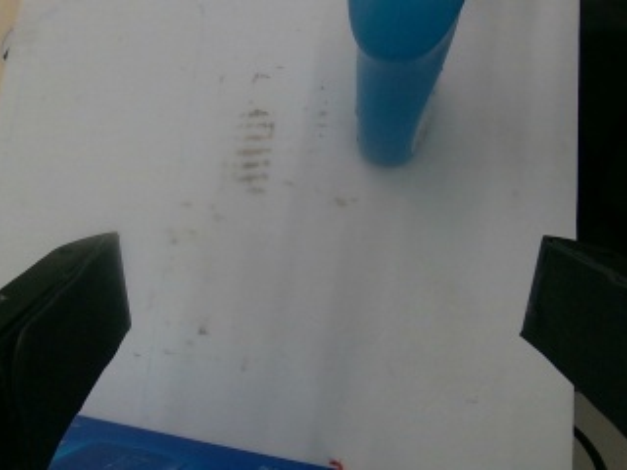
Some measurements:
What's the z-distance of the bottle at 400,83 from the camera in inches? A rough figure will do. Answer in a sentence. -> The bottle at 400,83 sits 8 inches from the camera.
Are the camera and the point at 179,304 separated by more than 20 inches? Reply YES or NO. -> NO
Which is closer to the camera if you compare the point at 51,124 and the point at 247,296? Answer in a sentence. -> Between the point at 51,124 and the point at 247,296, the one that comes first in depth is the point at 247,296.
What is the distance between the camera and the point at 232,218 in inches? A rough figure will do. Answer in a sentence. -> Measured from the camera, the point at 232,218 is 13 inches away.
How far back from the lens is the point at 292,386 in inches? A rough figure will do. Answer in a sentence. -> Relative to the camera, the point at 292,386 sits at a depth of 12 inches.
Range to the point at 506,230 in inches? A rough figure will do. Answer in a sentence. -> Judging by eye, the point at 506,230 is 12 inches from the camera.
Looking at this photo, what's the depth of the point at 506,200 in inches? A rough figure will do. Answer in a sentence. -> The point at 506,200 sits 12 inches from the camera.
